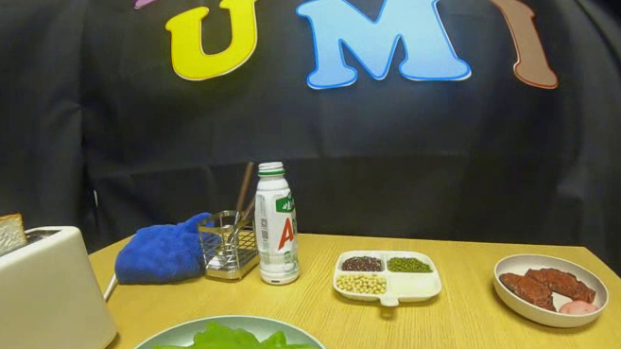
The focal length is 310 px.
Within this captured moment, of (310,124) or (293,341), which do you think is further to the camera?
(310,124)

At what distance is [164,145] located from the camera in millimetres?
832

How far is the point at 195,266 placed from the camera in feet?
1.546

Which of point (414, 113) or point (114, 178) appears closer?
point (414, 113)

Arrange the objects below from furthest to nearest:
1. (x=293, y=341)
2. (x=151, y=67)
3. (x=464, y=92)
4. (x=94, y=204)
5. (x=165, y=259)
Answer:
(x=94, y=204), (x=151, y=67), (x=464, y=92), (x=165, y=259), (x=293, y=341)

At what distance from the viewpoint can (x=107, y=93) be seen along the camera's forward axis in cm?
87.1

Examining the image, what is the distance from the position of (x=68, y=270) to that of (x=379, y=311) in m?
0.380

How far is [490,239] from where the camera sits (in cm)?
61.7

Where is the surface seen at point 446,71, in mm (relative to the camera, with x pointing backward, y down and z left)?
(-592, -271, -296)

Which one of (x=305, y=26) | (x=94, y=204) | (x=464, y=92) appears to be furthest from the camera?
(x=94, y=204)

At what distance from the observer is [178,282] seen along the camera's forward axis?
461 mm

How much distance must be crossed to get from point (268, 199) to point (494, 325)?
1.228 feet

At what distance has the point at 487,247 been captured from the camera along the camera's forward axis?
56.8 cm

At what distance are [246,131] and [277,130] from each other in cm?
8.3

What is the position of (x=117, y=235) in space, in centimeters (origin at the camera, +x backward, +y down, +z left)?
(-94.6, 22.1, 69.5)

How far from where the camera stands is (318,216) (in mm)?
714

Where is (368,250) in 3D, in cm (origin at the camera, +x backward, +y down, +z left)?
(-59.4, 16.7, -11.8)

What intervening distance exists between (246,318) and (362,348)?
0.456 ft

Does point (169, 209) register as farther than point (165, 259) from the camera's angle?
Yes

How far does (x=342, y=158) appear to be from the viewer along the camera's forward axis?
685mm

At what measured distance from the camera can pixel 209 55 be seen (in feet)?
2.516

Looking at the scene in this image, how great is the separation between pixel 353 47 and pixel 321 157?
306mm

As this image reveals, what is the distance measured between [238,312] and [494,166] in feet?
1.983
